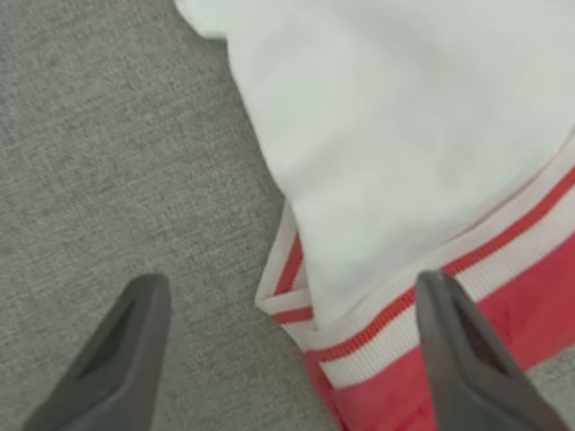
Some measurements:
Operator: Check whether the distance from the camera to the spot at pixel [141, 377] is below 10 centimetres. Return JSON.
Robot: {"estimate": true}
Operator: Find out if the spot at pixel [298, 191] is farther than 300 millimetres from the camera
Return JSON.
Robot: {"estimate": false}
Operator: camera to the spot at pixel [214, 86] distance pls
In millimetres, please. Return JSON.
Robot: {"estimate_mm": 151}
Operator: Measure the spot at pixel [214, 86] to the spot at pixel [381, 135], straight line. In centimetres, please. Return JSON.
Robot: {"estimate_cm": 4.1}
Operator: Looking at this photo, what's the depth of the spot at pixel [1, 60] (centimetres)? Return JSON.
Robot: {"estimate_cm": 14.8}
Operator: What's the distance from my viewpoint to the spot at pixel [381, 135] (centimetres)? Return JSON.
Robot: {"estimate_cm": 14.5}
